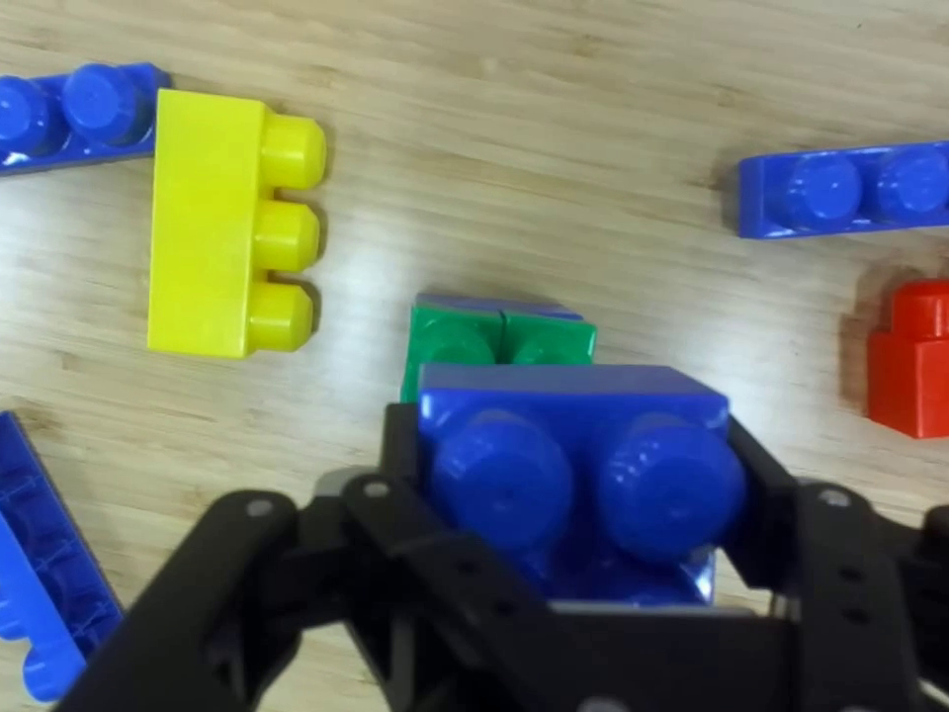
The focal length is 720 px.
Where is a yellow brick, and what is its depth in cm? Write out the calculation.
Location: (238, 151)
Endpoints: (227, 356), (243, 99)
Span in pixels = sqrt((243 - 227)^2 + (356 - 99)^2) = 257 px
Real span: about 9.6 cm
Depth = focal length * real span / span in pixels = 720 * 9.6 / 257 = 26.9 cm
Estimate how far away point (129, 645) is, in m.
0.09
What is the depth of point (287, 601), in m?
0.11
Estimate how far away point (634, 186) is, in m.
0.30
